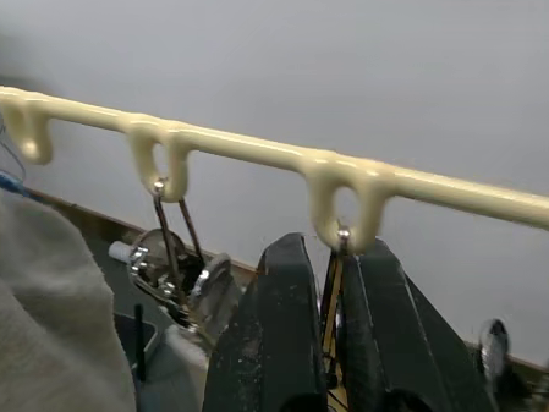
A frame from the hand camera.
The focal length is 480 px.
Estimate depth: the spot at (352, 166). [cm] In camera coordinates, the spot at (352, 166) has a depth of 9.0 cm.
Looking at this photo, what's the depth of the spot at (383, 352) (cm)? The range from the camera to the spot at (383, 352) is 6.5 cm.
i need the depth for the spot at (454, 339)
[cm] The camera sees the spot at (454, 339) at a depth of 6.9 cm.
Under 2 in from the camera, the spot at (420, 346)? no
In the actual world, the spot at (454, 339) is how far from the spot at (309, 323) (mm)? The real-world distance between the spot at (454, 339) and the spot at (309, 323) is approximately 21 mm.
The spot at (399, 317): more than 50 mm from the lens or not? yes
